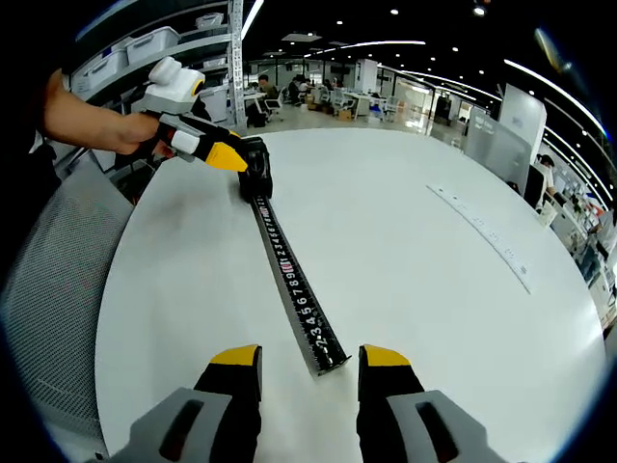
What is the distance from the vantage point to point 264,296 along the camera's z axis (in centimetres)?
18.1

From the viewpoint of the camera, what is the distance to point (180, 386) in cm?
11.3

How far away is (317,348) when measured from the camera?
0.136m

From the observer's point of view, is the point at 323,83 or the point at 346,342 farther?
the point at 323,83

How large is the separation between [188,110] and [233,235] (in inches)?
7.89

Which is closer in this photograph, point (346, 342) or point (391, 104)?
point (346, 342)

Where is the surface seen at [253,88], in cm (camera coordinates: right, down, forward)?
(-148.3, -411.0, 396.2)

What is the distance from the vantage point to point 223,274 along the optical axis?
0.198m

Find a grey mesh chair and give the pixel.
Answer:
(48, 290)

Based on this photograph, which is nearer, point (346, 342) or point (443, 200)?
point (346, 342)

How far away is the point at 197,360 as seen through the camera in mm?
133

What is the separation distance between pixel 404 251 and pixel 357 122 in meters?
4.520

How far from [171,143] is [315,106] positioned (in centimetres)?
545.2

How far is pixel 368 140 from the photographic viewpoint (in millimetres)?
551

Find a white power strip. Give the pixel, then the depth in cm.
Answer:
[482,232], 25.9 cm

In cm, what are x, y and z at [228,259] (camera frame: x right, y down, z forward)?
(-8.9, 1.4, 21.1)

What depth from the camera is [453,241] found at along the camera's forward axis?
0.791 ft

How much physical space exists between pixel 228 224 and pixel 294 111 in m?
5.421

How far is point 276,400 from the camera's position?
11.8 cm
